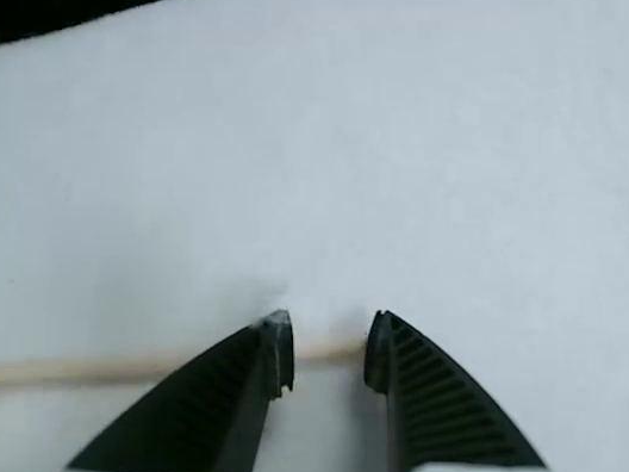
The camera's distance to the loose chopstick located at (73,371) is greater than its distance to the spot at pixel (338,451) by 3.0 cm.
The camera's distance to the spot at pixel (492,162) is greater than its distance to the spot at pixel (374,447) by 2.7 cm.
